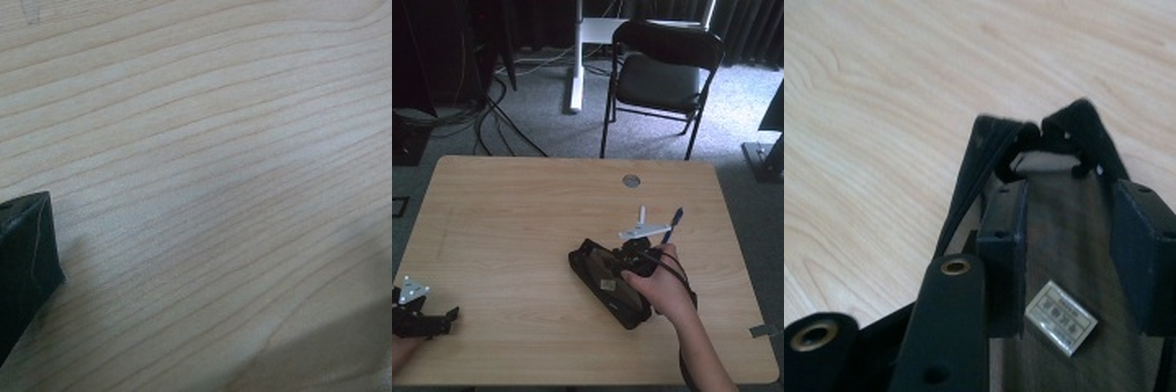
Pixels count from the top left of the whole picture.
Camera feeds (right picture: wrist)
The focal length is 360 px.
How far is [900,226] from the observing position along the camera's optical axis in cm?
23.8

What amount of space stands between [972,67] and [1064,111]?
0.140 metres

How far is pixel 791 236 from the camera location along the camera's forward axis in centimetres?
25.5

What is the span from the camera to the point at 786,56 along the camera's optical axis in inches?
13.83

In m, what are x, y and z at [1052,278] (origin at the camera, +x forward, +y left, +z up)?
(0.197, -0.041, -0.047)

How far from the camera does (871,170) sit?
0.871 ft

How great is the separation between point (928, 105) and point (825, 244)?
0.402ft

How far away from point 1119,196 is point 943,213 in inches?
6.11

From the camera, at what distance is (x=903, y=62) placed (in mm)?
312

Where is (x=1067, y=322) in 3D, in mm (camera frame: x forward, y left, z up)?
(176, -44, -64)

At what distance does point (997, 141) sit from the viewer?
0.550 ft

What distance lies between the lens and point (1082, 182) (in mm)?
220

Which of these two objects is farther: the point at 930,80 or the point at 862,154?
the point at 930,80

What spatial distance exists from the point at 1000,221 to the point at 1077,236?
133 mm

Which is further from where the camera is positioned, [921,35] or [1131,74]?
[921,35]

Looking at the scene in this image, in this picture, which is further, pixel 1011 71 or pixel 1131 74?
pixel 1011 71

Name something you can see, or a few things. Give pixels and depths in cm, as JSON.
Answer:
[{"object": "small silver label", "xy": [1062, 317], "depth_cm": 17.7}]

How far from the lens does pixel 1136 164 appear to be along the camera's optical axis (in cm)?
21.6
